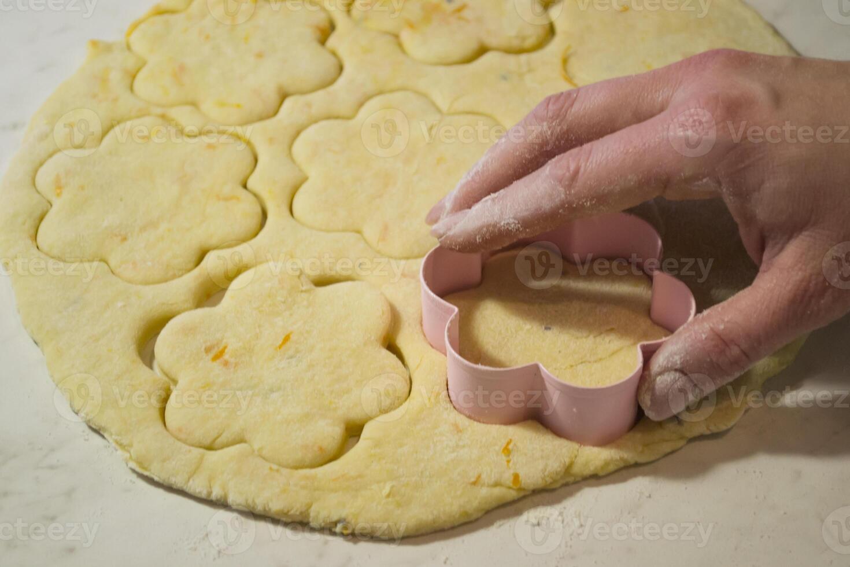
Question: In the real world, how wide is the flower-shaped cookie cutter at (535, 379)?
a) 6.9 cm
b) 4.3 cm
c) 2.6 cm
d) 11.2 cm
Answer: a

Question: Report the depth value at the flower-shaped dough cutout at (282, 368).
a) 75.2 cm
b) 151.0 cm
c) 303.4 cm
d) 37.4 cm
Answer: d

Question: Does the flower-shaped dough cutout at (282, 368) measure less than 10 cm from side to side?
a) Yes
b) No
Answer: a

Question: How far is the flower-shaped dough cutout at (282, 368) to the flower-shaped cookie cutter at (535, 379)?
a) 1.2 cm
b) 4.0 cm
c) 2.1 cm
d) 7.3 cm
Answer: d

